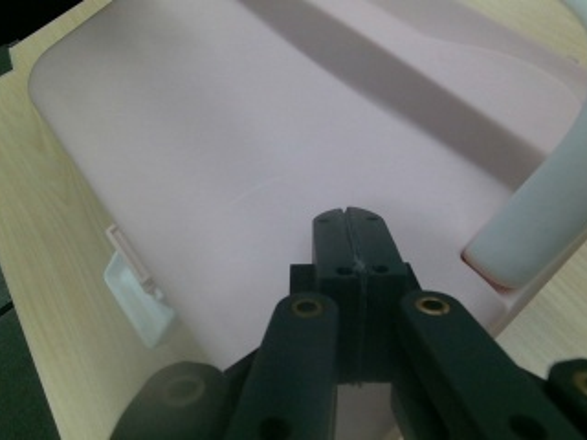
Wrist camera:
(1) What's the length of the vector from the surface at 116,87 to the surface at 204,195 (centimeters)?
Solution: 7.5 cm
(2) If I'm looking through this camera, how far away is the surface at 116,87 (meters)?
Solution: 0.168 m
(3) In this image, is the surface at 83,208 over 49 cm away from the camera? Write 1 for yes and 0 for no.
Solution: 0
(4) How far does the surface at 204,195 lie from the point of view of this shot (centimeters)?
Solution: 13.1 cm
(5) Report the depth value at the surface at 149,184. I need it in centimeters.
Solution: 14.5 cm
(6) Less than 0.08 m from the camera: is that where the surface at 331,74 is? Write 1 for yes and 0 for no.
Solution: 0
